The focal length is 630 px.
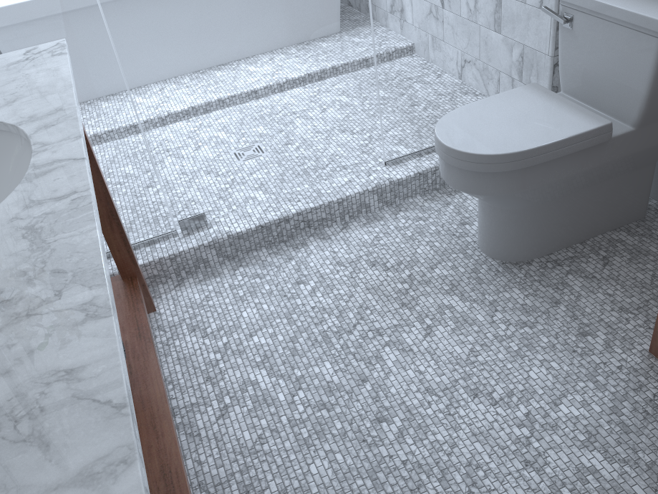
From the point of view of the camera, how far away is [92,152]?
69.3 inches

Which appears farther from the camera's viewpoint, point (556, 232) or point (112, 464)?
point (556, 232)

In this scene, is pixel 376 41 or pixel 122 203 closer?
pixel 122 203

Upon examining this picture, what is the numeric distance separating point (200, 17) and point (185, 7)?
0.13m

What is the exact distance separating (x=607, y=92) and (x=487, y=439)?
1.09 meters

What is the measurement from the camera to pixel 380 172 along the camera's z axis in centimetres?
243

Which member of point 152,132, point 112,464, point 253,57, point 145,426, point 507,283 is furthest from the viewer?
point 253,57

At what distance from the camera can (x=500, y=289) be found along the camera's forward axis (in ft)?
6.49

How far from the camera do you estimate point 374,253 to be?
2.21m

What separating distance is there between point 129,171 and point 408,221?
2.54 meters

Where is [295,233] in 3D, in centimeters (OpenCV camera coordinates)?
(-12, -5, 233)

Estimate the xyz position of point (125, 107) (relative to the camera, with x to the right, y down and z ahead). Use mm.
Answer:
(-1480, -1016, 4608)

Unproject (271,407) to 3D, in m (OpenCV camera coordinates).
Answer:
(-0.16, 0.44, 1.72)

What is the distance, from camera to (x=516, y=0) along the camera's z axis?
15.1 ft

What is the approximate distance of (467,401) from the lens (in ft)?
5.43

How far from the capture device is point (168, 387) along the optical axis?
1834mm

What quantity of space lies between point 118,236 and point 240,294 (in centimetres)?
44

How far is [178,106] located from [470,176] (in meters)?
3.14

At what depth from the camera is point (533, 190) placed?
185 cm

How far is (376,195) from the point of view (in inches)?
93.6

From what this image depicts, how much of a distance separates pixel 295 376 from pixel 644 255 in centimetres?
116

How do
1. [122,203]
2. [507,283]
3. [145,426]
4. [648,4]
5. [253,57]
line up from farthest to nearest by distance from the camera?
[253,57] → [122,203] → [507,283] → [648,4] → [145,426]

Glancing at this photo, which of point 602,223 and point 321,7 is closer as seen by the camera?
point 602,223
